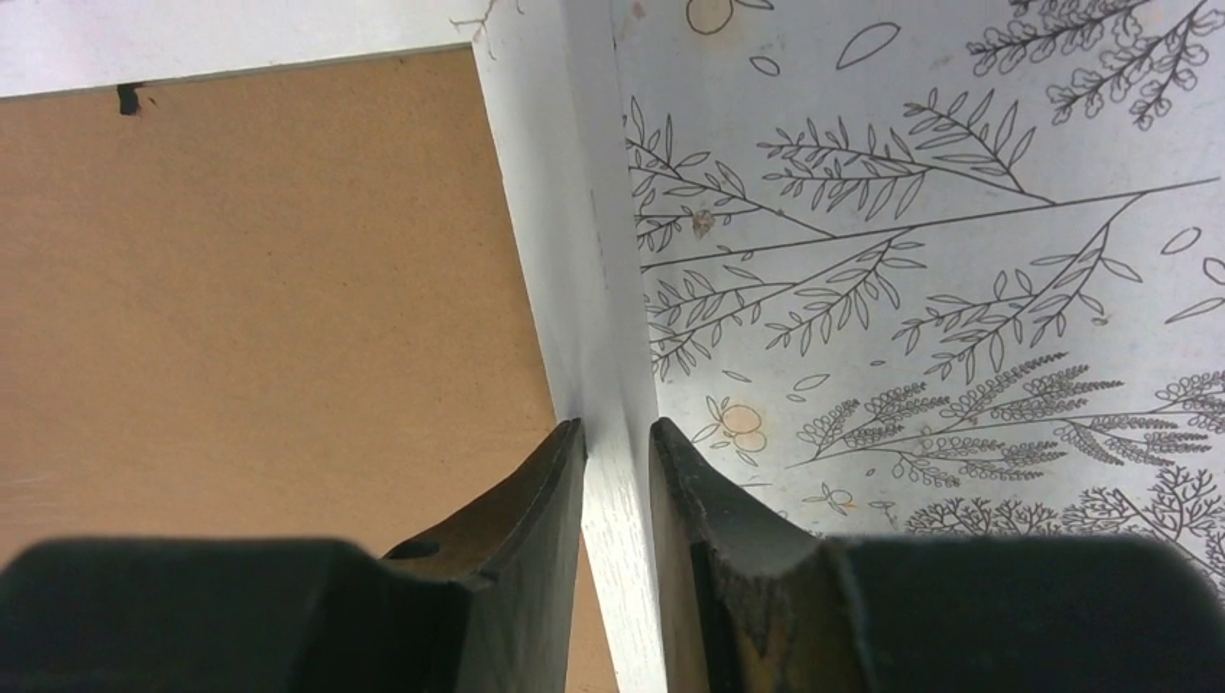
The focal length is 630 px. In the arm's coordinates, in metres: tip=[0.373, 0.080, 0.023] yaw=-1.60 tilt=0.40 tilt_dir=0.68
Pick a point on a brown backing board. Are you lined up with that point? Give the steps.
Brown backing board: at (273, 371)
Where the gripper would land: (618, 423)
Error right in the image ≈ -0.104 m
Error up in the image ≈ -0.005 m (as if seen from straight overhead; perspective puts the point's pixel above the landing spot)
Image right, in the arm's axes = (cos(yaw), sin(yaw)) = (cos(-1.60), sin(-1.60)) = (-0.029, -1.000)
Image up, in the arm's axes = (-sin(yaw), cos(yaw)) = (1.000, -0.029)
Move = error right × image right + error up × image up = -0.104 × (-0.029, -1.000) + (-0.005) × (1.000, -0.029) = (-0.002, 0.104) m
New position = tip + move = (0.373, 0.080) + (-0.002, 0.104) = (0.371, 0.184) m
Distance to move = √((-0.002)² + 0.104²) = 0.104 m
Lined up (within 0.02 m)? 0.104 ≥ 0.02, so no
